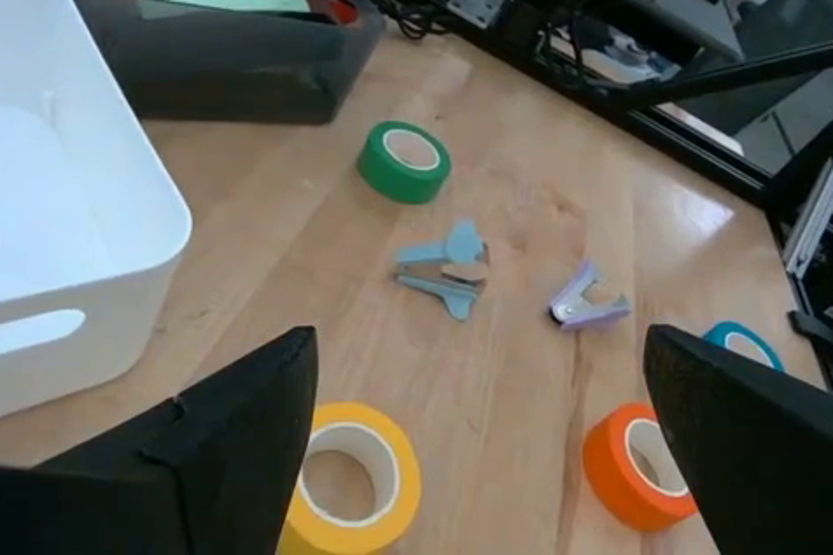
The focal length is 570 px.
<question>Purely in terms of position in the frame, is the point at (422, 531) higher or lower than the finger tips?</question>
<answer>lower</answer>
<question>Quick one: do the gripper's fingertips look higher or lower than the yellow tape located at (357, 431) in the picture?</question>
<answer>higher</answer>
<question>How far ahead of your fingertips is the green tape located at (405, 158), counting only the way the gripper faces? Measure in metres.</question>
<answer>0.289</answer>
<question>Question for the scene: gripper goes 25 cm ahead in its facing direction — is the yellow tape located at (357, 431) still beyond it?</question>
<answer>no</answer>
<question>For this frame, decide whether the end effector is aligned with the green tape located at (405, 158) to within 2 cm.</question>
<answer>no</answer>
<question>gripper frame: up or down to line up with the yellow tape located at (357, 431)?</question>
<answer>down</answer>
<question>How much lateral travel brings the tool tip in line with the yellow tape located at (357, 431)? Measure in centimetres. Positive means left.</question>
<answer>4.0</answer>
